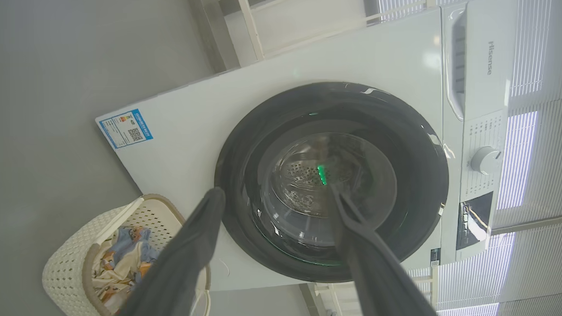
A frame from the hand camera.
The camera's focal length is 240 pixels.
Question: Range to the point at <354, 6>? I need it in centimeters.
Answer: ~122.3 cm.

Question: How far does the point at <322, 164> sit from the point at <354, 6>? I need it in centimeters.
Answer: ~107.0 cm.

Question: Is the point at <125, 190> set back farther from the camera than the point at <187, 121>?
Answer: Yep.

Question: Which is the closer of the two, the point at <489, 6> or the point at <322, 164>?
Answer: The point at <489, 6>.

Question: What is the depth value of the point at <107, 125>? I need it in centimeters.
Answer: ~50.8 cm.

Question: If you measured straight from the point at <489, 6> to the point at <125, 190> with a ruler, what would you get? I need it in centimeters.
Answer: ~79.6 cm.

